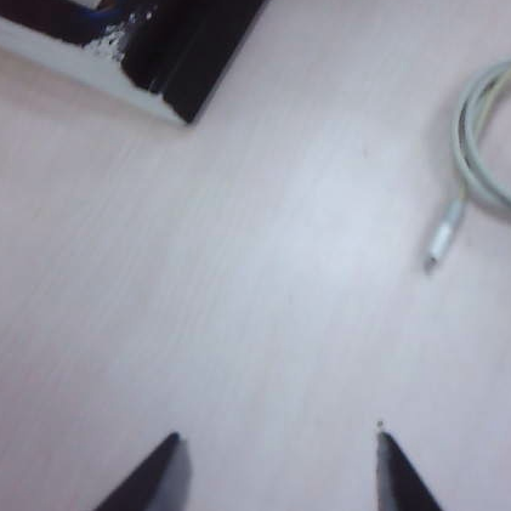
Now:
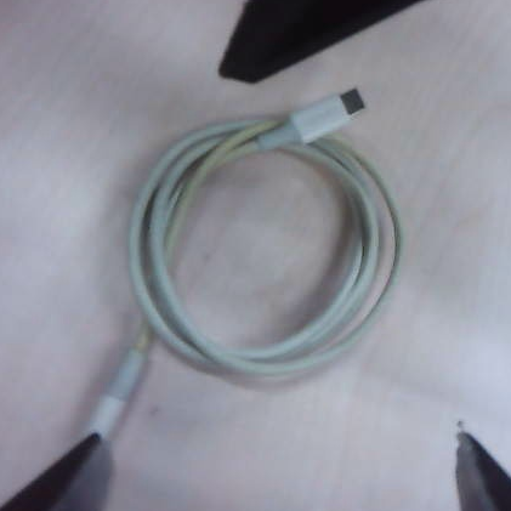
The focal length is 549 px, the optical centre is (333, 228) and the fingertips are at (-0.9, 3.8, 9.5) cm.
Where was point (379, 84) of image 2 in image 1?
out of view
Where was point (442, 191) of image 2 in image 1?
out of view
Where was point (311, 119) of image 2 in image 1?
out of view
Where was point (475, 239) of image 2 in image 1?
out of view
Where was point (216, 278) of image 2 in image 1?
[507, 160]
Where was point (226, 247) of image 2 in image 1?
out of view
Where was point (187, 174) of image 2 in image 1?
[486, 91]
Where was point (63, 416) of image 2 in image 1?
[413, 243]
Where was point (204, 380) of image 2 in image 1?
[502, 227]
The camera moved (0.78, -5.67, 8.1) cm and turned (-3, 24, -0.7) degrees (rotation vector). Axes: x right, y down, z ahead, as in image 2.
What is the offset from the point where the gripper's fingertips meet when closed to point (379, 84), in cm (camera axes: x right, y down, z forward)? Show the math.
In image 1: out of view, so can't triangulate
Estimated depth ≈ 19.6 cm
Right of the camera = (x − centre x) × depth / focal length = (379 − 333) × 19.6 / 549 = 1.6 cm
Down from the camera = (y − centre y) × depth / focal length = (84 − 228) × 19.6 / 549 = -5.1 cm
From the fingertips = (right, down, depth) − fingertips = (1.6, -5.1, 19.6) − (-0.9, 3.8, 9.5) = (2.5, -8.9, 10.1) cm
Would closing now pinch that exact spot? no
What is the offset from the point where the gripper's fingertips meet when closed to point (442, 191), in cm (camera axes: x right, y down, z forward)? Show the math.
In image 1: out of view, so can't triangulate
Estimated depth ≈ 19.3 cm
Right of the camera = (x − centre x) × depth / focal length = (442 − 333) × 19.3 / 549 = 3.8 cm
Down from the camera = (y − centre y) × depth / focal length = (191 − 228) × 19.3 / 549 = -1.3 cm
From the fingertips = (right, down, depth) − fingertips = (3.8, -1.3, 19.3) − (-0.9, 3.8, 9.5) = (4.7, -5.1, 9.8) cm
Would closing now pinch that exact spot? no
